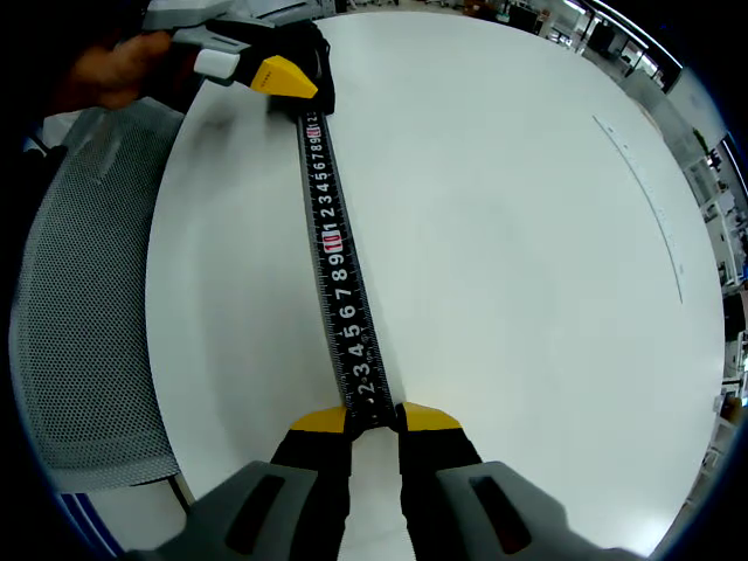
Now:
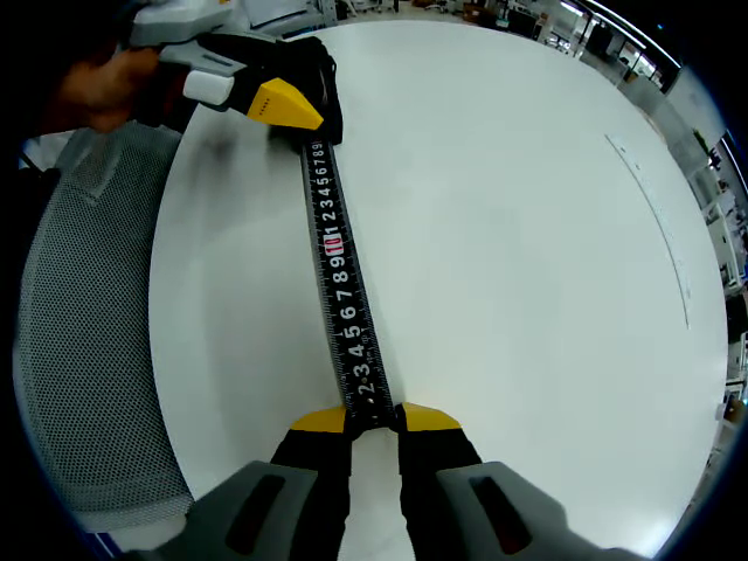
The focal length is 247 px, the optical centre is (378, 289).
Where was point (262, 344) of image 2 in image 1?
[251, 290]
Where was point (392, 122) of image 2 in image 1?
[381, 96]
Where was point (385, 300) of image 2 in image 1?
[369, 245]
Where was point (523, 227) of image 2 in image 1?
[505, 185]
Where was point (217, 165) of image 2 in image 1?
[218, 137]
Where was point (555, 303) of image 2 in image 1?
[541, 256]
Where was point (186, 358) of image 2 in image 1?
[178, 312]
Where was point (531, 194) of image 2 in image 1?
[514, 158]
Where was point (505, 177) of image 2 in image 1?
[488, 142]
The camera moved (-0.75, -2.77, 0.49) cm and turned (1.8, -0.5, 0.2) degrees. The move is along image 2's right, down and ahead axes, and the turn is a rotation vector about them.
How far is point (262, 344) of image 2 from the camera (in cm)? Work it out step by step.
In image 1: (251, 290)
Lens distortion: too large to triangulate
Estimated depth ≈ 13.6 cm
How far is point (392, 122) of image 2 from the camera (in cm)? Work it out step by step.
In image 1: (381, 96)
Lens distortion: too large to triangulate
Estimated depth ≈ 17.7 cm
